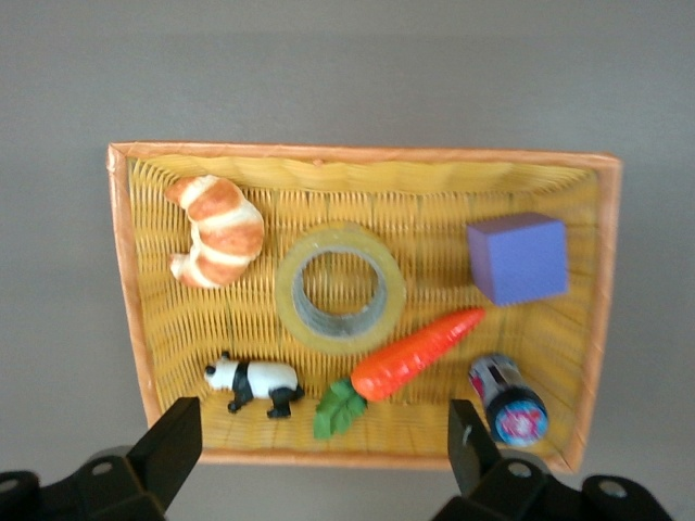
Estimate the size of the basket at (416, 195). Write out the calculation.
Real span ~ 40.2 cm
Edges: (125, 301), (609, 312)
Span in pixels = sqrt((609 - 125)**2 + (312 - 301)**2) = 484 px
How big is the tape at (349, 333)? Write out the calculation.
Real span ~ 11.3 cm
Edges: (302, 342), (378, 238)
Span in pixels = sqrt((378 - 302)**2 + (342 - 238)**2) = 129 px
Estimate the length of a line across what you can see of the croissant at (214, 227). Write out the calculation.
Real span ~ 9.7 cm
Edges: (211, 174), (219, 287)
Span in pixels = sqrt((219 - 211)**2 + (287 - 174)**2) = 113 px
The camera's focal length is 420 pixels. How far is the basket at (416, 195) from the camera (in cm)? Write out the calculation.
Depth = focal length * real span / span in pixels = 420 * 40.2 / 484 = 34.9 cm
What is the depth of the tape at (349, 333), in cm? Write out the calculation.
Depth = focal length * real span / span in pixels = 420 * 11.3 / 129 = 36.8 cm
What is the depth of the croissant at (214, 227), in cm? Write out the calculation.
Depth = focal length * real span / span in pixels = 420 * 9.7 / 113 = 36.1 cm
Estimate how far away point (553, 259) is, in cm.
33.5
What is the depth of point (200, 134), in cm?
37.7
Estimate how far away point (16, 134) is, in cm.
37.7
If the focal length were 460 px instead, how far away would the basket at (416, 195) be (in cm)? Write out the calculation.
Depth = focal length * real span / span in pixels = 460 * 40.2 / 484 = 38.2 cm
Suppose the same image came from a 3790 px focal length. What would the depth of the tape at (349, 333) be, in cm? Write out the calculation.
Depth = focal length * real span / span in pixels = 3790 * 11.3 / 129 = 332.0 cm
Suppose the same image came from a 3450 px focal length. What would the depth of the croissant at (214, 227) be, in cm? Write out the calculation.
Depth = focal length * real span / span in pixels = 3450 * 9.7 / 113 = 296.2 cm
